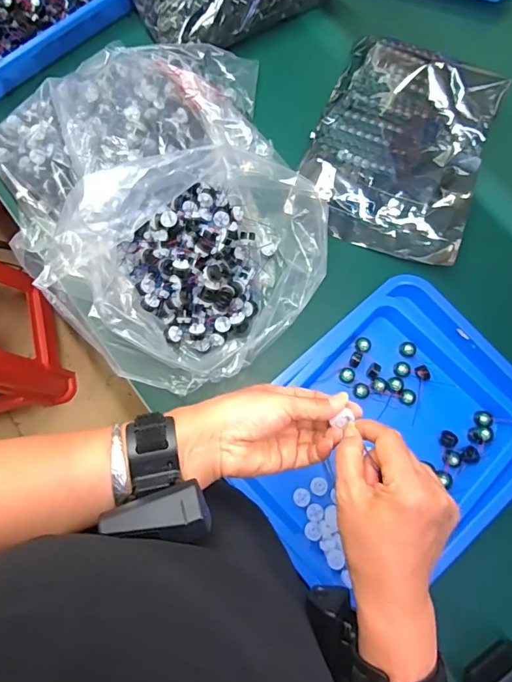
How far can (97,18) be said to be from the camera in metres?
0.683

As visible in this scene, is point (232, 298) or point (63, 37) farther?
point (63, 37)

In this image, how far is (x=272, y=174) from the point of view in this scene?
0.599 metres

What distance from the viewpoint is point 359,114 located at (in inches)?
26.20

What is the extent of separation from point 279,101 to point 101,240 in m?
0.515

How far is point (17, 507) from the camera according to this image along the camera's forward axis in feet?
0.927

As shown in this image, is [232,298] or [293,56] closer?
[232,298]

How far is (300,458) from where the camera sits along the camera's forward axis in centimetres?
38.8

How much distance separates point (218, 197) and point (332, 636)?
48.8 cm

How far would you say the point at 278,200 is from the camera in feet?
2.111

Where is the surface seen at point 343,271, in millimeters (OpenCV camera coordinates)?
(142, -116, 722)

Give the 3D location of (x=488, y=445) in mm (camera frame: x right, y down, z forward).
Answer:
(302, 134, 605)

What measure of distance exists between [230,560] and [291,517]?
0.293 meters

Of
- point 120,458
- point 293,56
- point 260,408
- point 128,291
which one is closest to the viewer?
point 120,458

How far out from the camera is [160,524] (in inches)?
11.39

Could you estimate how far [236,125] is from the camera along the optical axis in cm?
58.9

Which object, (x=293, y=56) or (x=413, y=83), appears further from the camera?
(x=293, y=56)

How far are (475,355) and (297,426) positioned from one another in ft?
1.133

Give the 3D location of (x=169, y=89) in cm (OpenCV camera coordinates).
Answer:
(-12.3, -36.0, 59.5)

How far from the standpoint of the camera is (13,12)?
0.668 m

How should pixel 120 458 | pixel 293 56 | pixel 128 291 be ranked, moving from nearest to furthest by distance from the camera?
pixel 120 458, pixel 128 291, pixel 293 56

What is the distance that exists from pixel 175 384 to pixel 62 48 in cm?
60.0

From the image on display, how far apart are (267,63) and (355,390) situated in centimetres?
59.7
